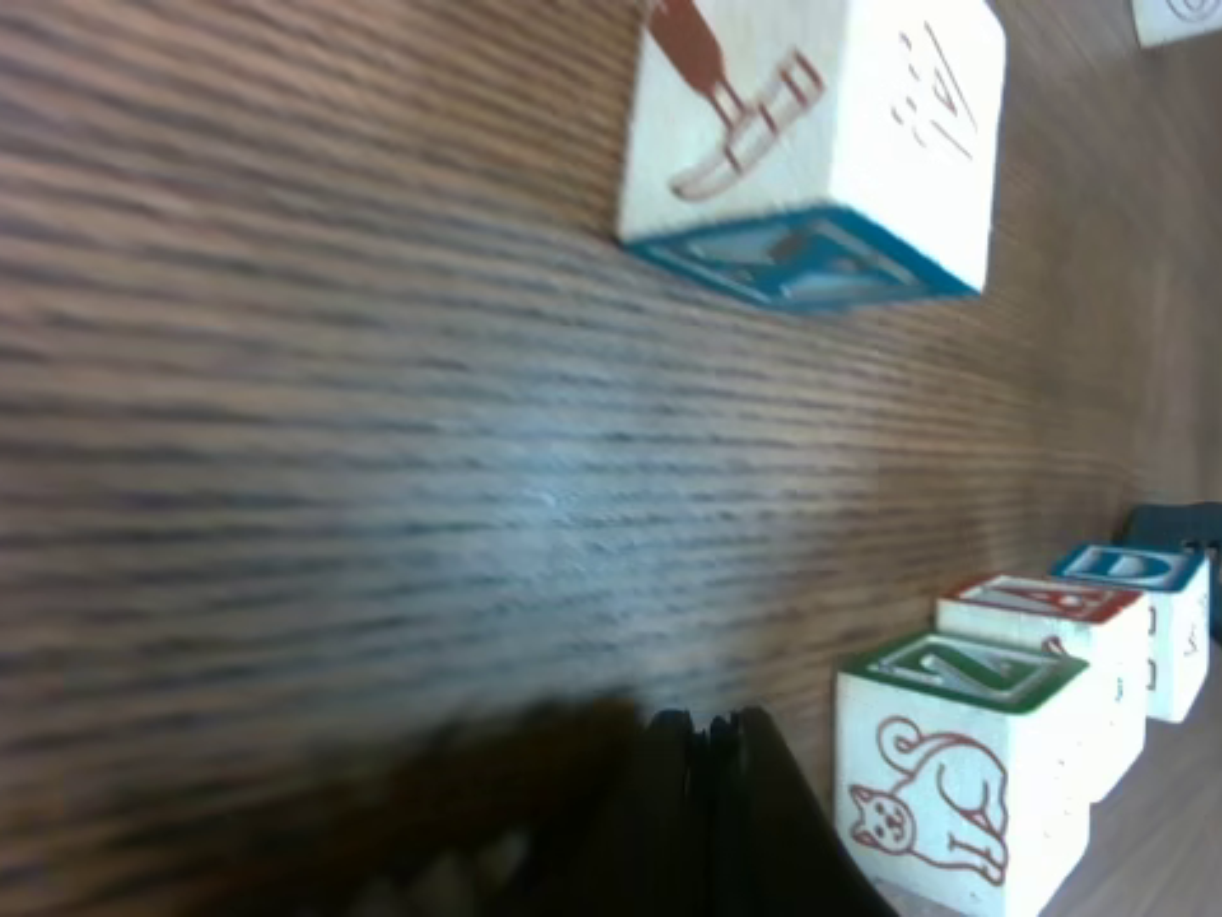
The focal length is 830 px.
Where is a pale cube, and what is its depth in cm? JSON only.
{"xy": [813, 118], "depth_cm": 7.2}
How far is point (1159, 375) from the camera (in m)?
0.271
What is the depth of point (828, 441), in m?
0.123
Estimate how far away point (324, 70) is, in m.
0.066
